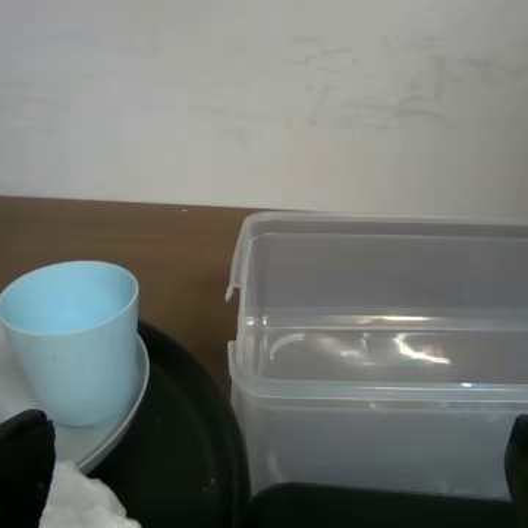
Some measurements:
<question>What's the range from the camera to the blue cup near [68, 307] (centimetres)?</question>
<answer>Around 30.0 centimetres.</answer>
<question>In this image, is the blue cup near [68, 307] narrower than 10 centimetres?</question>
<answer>Yes.</answer>
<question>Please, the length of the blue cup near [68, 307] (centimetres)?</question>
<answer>Around 10.0 centimetres.</answer>
